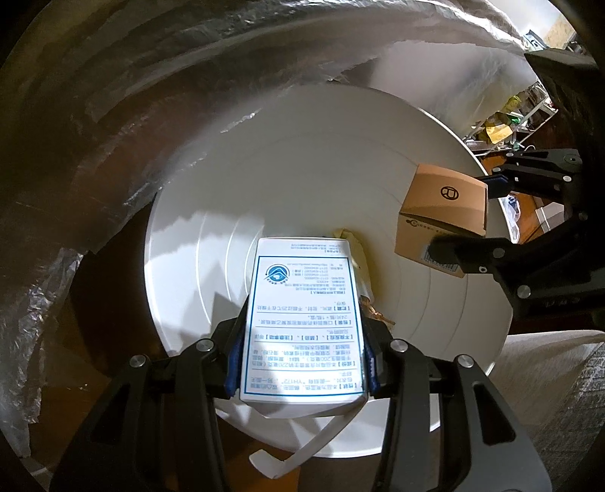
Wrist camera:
### As seen in the photo, which lies farther from the camera: the white printed box at <303, 322> or pixel <352, 93>?
pixel <352, 93>

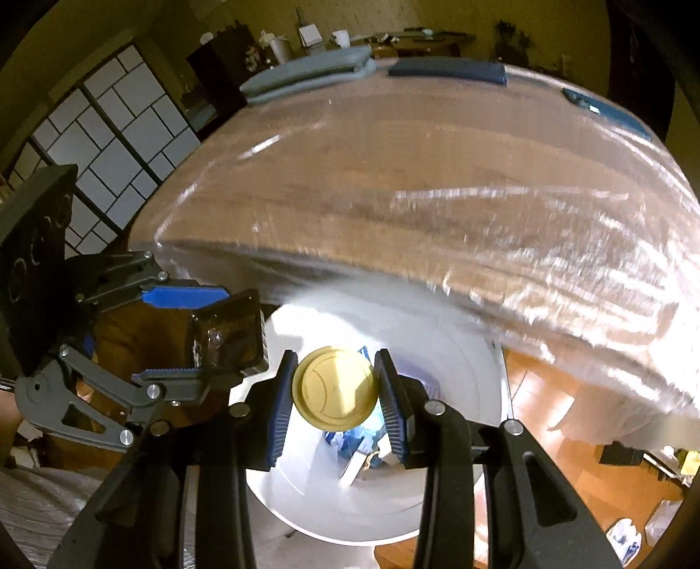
### As seen in the photo, which lies farther from the camera: the yellow paper cup at <335, 385> or pixel <318, 77>?
pixel <318, 77>

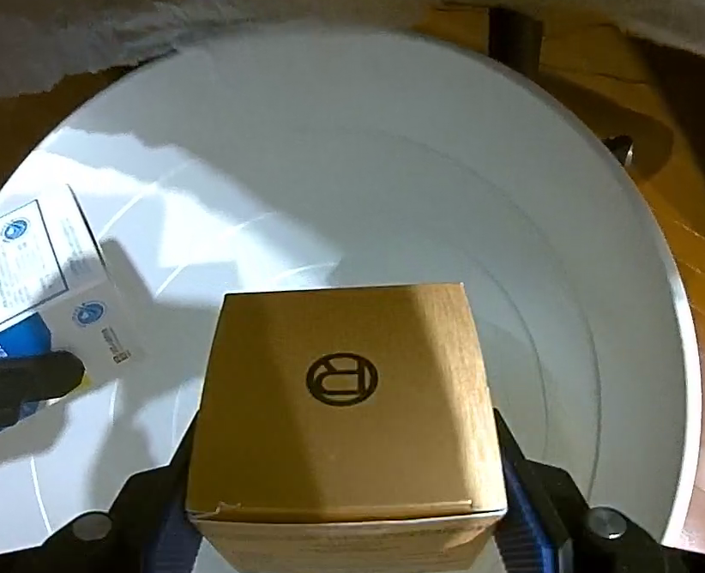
### As seen in the photo, which lies farther from the camera: pixel <639, 113> or pixel <363, 442>?
pixel <639, 113>

